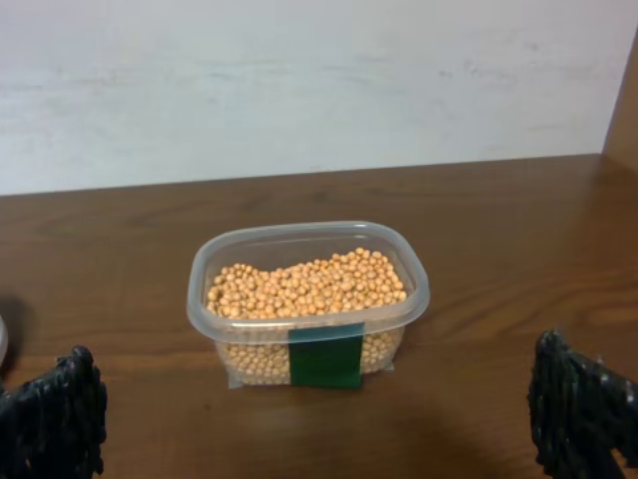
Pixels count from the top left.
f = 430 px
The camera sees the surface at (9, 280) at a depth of 16.3 inches.
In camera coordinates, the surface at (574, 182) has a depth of 23.3 inches.
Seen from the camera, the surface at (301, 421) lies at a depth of 11.0 inches.
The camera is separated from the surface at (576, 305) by 14.9 inches.
